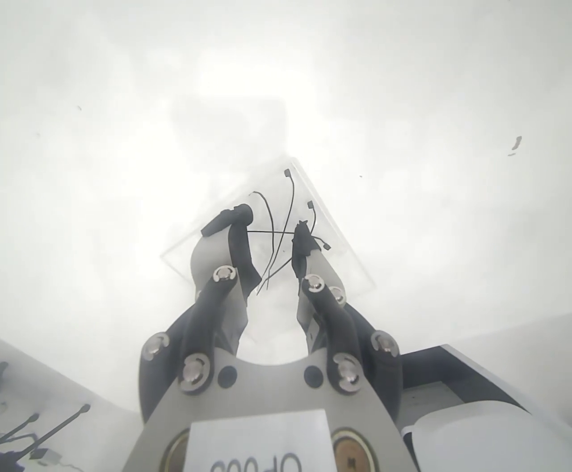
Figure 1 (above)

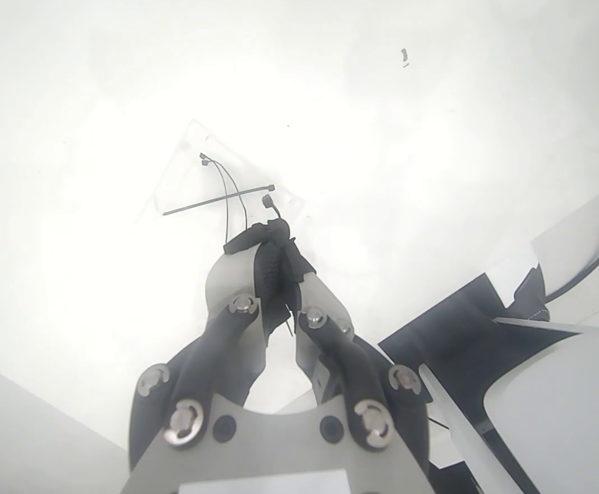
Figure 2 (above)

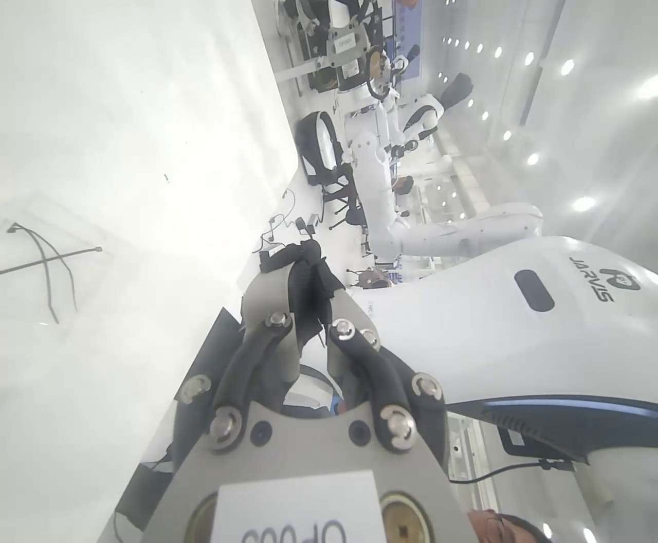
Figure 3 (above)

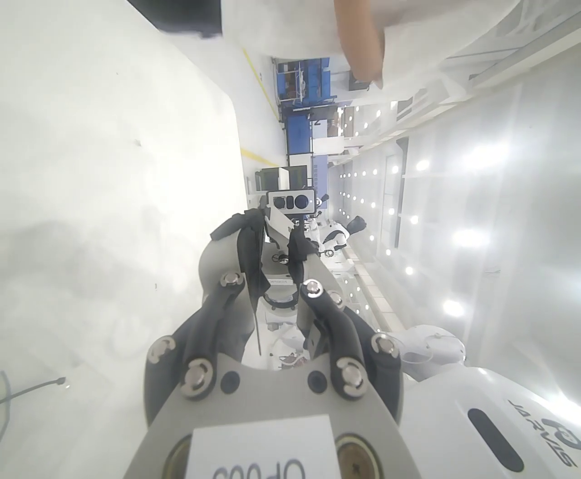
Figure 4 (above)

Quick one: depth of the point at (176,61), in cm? 37.9 centimeters
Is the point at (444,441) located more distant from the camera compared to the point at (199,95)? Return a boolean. false
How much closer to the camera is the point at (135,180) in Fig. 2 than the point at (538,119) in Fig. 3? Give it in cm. 393.8 centimeters
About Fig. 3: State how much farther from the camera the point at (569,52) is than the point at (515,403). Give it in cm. 321.8 centimeters
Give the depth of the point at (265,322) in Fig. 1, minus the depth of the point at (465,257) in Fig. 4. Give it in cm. -377.3 centimeters
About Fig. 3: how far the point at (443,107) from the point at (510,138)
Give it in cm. 413.3 centimeters
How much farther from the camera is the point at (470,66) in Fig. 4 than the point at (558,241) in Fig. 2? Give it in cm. 270.6 centimeters
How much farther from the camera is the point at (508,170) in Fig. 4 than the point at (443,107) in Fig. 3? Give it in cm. 128.7 centimeters
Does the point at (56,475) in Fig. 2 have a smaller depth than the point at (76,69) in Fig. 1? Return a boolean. false
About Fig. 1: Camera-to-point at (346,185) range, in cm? 13.9 centimeters
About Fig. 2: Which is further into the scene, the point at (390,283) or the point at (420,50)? the point at (390,283)
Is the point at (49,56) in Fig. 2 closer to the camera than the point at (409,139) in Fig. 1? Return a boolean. false
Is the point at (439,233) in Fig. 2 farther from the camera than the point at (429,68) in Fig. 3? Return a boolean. false
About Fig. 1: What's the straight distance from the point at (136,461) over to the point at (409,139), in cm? 18.0 centimeters
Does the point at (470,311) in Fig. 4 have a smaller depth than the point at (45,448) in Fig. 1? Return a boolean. false
